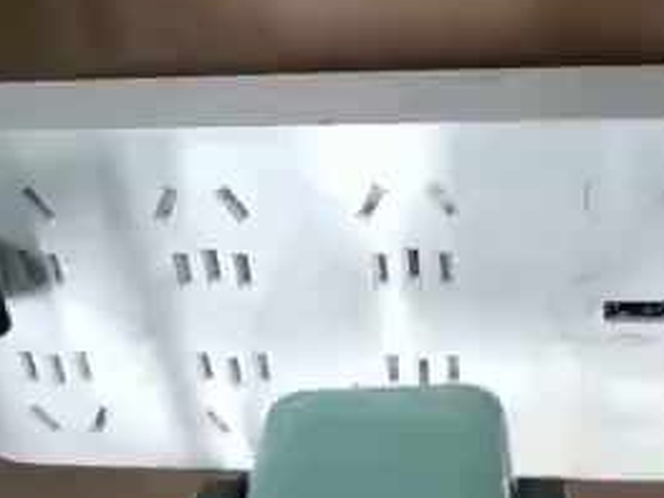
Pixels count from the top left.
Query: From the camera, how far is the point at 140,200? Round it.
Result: 20cm or so.
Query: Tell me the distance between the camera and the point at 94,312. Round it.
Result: About 21cm.
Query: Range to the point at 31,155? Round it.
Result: The camera is 20cm from the point at 31,155.
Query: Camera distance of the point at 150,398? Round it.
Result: 22cm from the camera.
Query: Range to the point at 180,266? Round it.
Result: Close to 20cm.
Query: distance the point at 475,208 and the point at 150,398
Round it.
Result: Approximately 9cm.
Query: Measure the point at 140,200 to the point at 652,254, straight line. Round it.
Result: Somewhere around 10cm.
